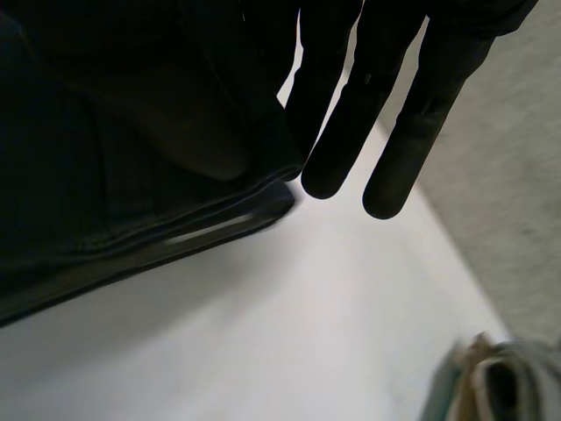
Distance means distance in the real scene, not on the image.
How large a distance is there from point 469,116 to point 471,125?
0.62 inches

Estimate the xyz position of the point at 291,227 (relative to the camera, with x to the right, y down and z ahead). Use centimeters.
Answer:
(1.2, 1.7, 29.1)

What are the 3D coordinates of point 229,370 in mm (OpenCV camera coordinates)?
(-27, 91, 192)

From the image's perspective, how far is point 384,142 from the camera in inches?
23.71

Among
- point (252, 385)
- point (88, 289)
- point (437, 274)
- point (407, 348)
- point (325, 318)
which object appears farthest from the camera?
point (437, 274)

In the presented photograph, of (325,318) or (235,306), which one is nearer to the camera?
(235,306)

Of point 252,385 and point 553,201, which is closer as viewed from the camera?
point 252,385

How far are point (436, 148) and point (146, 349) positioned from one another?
56.3 cm

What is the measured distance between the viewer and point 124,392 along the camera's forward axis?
153 mm

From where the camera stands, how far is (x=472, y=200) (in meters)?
0.570

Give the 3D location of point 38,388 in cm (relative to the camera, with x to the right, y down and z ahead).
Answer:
(-9.4, 7.1, 13.5)

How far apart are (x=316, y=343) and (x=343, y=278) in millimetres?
77

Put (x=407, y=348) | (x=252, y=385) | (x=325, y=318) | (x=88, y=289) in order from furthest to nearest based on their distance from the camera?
(x=407, y=348) > (x=325, y=318) > (x=252, y=385) > (x=88, y=289)

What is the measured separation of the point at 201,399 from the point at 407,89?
22.85 inches

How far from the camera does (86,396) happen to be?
14.3cm

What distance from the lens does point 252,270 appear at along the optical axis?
23.9cm

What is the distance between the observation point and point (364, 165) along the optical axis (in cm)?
47.6

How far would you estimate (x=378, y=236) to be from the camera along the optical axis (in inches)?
15.62

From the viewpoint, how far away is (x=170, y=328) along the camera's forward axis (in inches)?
7.13

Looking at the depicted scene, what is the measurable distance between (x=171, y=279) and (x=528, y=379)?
27.4 cm

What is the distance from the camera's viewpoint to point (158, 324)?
178 mm

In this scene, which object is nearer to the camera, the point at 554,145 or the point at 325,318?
the point at 325,318

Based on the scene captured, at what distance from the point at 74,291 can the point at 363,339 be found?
0.723ft
